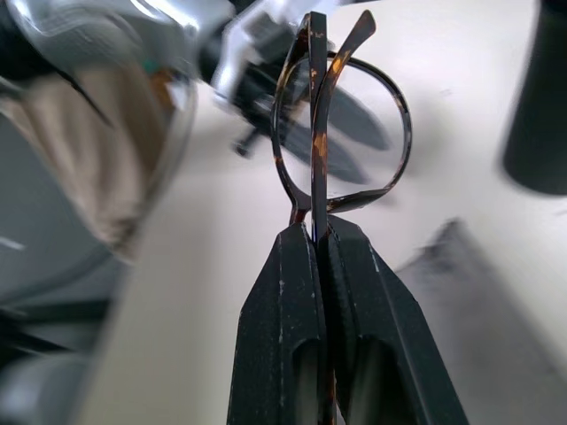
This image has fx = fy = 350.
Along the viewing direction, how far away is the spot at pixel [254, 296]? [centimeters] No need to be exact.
About 7 centimeters.
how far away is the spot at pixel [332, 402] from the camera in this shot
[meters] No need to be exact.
About 0.07 meters.
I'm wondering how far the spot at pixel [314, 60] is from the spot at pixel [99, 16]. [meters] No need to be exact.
About 0.20 meters.
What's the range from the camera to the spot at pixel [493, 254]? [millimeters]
About 211 millimeters.
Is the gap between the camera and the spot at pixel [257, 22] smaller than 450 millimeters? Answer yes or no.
Yes.
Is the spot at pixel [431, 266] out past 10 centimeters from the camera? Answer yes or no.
Yes.
